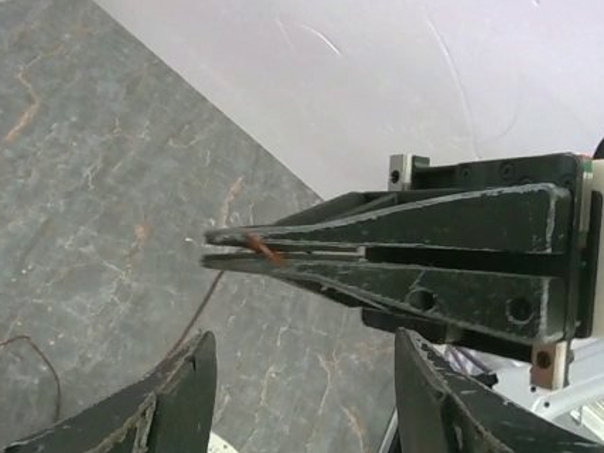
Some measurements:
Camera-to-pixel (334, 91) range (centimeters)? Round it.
79 cm

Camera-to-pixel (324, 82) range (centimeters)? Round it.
79 cm

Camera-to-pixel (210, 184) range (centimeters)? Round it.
73 cm

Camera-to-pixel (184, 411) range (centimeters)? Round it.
11 cm

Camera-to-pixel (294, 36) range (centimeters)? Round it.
78 cm

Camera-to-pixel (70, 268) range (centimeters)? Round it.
56 cm

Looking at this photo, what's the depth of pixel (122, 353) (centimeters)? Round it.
53 cm

